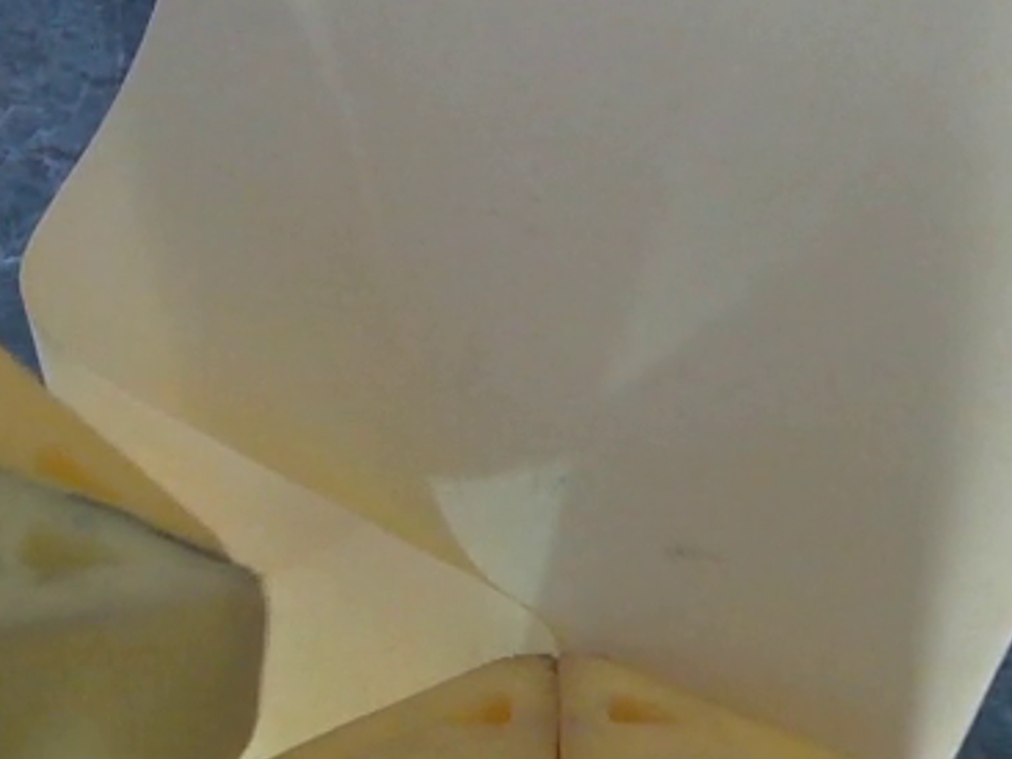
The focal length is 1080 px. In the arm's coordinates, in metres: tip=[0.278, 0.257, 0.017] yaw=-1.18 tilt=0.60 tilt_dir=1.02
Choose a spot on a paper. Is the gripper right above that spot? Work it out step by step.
Paper: pixel (668, 161)
Where the gripper would land: (576, 705)
Offset right in the picture ≈ 0.009 m
Offset up in the picture ≈ 0.048 m
Picture right, in the arm's axes = (cos(yaw), sin(yaw)) = (cos(-1.18), sin(-1.18)) = (0.381, -0.925)
Picture up, in the arm's axes = (-sin(yaw), cos(yaw)) = (0.925, 0.381)
Move = offset right * picture right + offset up * picture up = 0.009 * (0.381, -0.925) + 0.048 * (0.925, 0.381) = (0.048, 0.010) m
Target = tip + move = (0.278, 0.257) + (0.048, 0.010) = (0.326, 0.267) m
Length of the move = sqrt(0.048^2 + 0.010^2) = 0.049 m
Lined up (within 0.02 m)? 0.049 >= 0.02, so no
